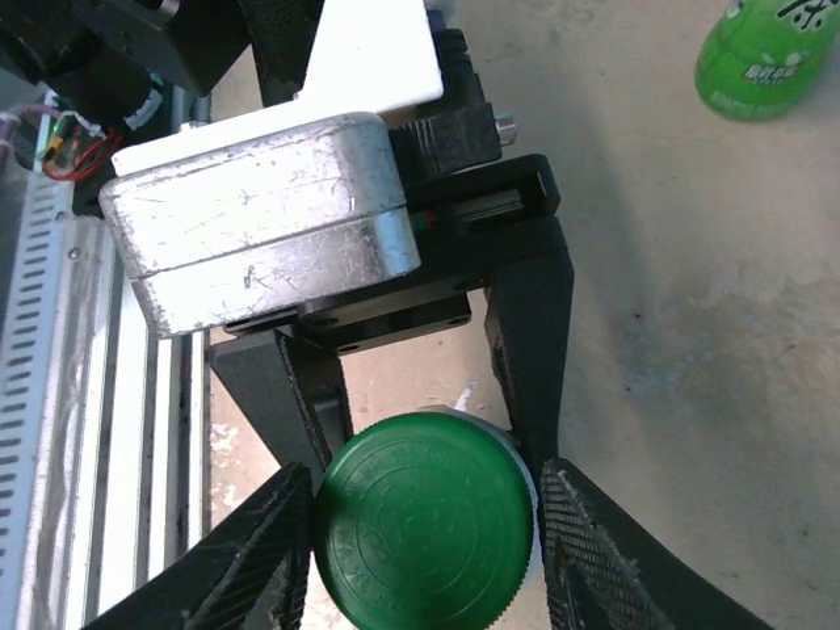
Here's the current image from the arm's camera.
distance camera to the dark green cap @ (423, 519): 4 inches.
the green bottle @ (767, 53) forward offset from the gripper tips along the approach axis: 10 inches.
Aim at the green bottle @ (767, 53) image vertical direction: Up.
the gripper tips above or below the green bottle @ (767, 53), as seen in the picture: Below.
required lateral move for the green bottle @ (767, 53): Right.
